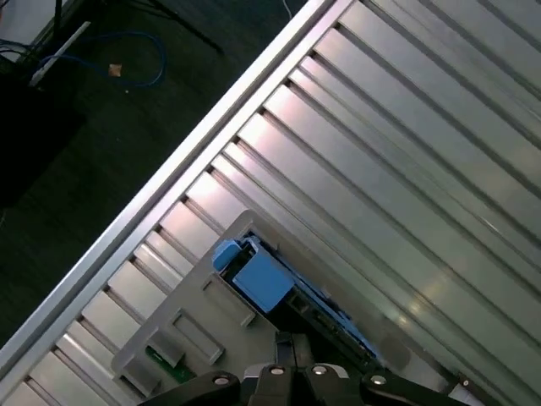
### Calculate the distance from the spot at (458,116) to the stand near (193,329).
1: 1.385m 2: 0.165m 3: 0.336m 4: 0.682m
3: 0.336m

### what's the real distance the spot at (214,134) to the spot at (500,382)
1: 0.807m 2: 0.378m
2: 0.378m

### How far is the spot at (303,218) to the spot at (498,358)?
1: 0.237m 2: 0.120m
1: 0.237m

